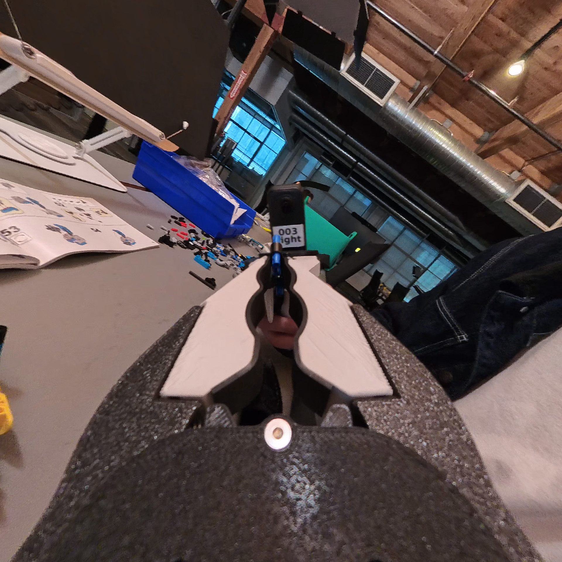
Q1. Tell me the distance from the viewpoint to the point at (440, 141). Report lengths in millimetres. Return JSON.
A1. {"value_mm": 3076}

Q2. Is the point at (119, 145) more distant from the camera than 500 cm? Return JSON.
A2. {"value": false}

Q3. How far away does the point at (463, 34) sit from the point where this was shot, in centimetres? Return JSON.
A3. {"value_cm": 231.9}

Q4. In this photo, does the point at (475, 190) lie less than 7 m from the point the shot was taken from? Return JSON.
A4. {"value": true}

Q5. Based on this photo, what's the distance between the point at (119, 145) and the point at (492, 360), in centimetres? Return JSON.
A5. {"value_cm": 457.9}

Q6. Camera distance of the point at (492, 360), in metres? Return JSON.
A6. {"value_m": 0.284}

